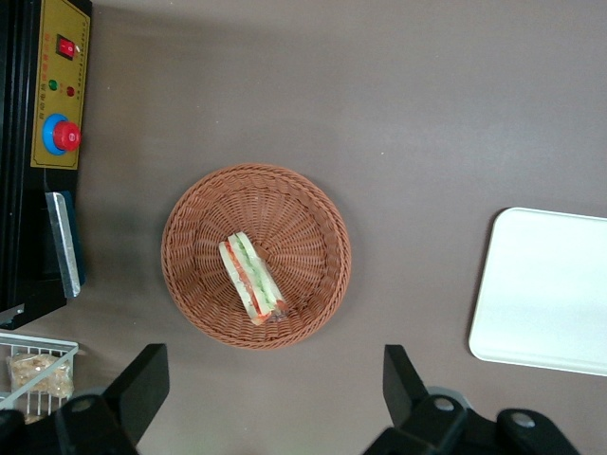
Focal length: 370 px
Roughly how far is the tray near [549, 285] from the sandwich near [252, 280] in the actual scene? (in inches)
19.0in
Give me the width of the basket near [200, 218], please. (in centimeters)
29.4cm
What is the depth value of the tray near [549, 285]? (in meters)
0.602m
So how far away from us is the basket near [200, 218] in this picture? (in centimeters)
60.0cm
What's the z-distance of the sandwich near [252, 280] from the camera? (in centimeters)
53.3cm
